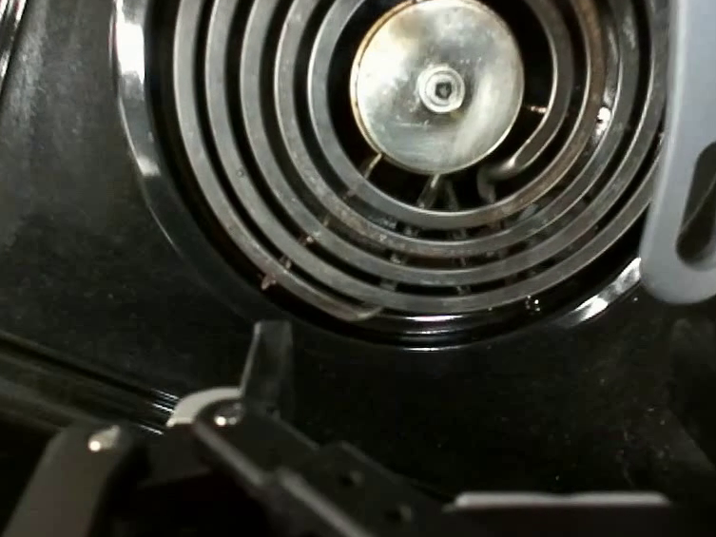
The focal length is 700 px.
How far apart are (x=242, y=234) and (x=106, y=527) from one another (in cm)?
17.6

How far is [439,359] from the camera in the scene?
11.73 inches

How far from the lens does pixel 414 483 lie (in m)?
0.317

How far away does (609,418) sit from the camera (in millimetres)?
313

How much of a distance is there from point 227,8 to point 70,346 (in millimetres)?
157

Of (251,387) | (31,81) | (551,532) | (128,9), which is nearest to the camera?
(551,532)

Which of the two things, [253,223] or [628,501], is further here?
[253,223]

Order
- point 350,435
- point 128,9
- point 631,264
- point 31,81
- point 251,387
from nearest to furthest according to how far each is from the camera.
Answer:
point 251,387 < point 128,9 < point 31,81 < point 631,264 < point 350,435

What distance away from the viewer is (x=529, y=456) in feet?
1.042

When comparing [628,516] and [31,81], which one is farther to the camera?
[31,81]

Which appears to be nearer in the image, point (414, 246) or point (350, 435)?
point (414, 246)

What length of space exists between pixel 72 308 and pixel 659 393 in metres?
0.256

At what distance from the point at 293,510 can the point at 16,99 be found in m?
0.229

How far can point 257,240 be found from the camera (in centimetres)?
25.9

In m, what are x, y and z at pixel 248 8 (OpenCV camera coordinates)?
(-0.037, -0.087, 0.235)

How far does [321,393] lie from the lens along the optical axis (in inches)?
11.89

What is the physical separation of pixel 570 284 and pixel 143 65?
0.183 meters

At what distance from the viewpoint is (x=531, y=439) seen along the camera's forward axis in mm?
314

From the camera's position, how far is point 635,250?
0.280 m

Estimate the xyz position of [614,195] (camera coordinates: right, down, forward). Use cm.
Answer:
(9.7, -2.8, 26.4)

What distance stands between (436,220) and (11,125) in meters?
0.165

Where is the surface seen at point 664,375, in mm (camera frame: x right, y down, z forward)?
(135, 47, 307)

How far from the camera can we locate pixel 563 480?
12.71 inches
